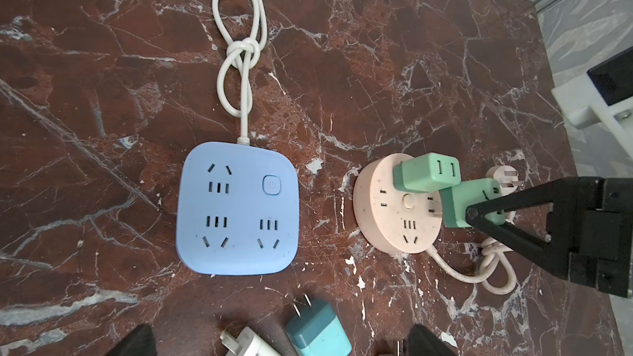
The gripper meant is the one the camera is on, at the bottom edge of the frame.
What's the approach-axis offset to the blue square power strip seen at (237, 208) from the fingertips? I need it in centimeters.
12.4

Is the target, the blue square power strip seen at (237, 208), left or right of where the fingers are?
left

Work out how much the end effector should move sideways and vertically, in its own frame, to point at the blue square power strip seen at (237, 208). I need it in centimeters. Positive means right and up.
-3.4, -2.2

